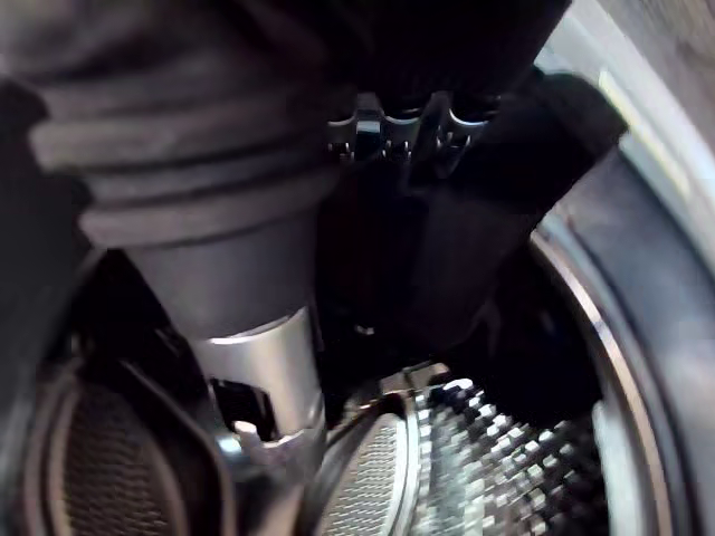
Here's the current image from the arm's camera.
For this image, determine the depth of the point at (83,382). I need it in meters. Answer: I'd say 0.167 meters.
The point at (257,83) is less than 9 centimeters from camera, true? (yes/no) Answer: Yes.
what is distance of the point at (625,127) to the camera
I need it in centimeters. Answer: The depth is 8.7 centimeters.
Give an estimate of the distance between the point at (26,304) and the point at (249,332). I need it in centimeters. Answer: That's roughly 15.1 centimeters.
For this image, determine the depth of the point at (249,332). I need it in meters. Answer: It's roughly 0.072 meters from the lens.
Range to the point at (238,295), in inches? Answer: 2.6 inches from the camera.
